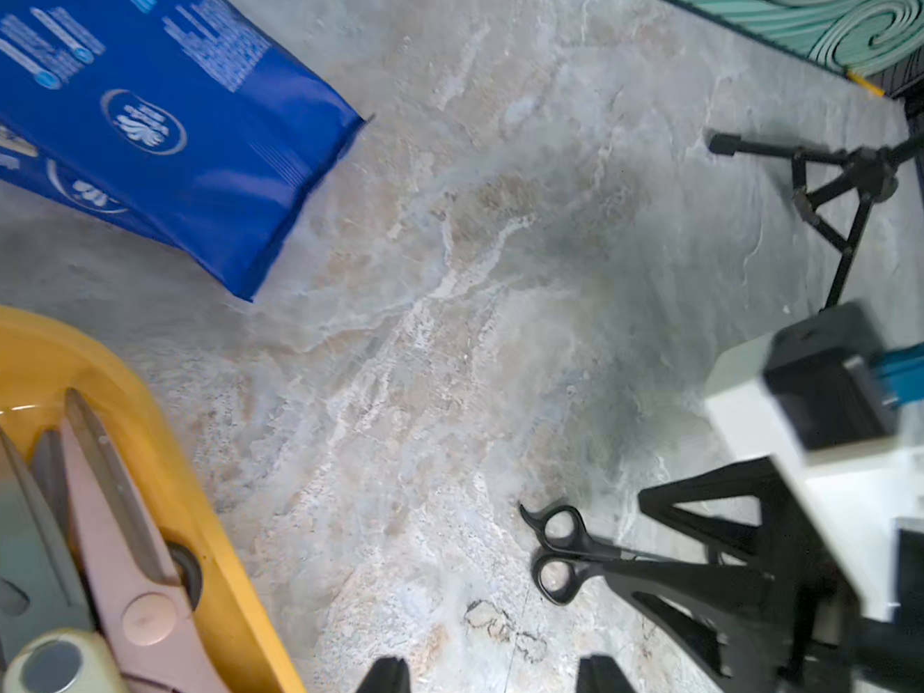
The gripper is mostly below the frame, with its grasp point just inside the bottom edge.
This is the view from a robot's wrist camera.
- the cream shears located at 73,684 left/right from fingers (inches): 5 to the left
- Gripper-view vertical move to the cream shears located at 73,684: down
